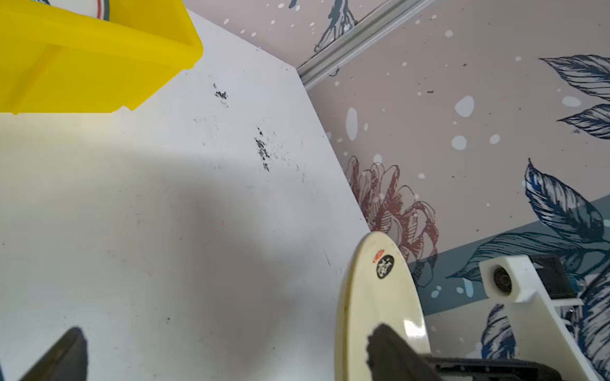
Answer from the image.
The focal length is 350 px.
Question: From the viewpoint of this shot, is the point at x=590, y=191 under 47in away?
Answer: yes

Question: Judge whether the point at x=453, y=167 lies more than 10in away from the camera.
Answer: yes

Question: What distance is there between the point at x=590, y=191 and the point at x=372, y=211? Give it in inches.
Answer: about 12.4in

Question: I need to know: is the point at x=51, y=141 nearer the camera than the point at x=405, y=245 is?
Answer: yes

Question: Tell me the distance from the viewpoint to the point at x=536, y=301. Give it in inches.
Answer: about 12.4in

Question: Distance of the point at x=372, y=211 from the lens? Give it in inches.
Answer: about 30.6in

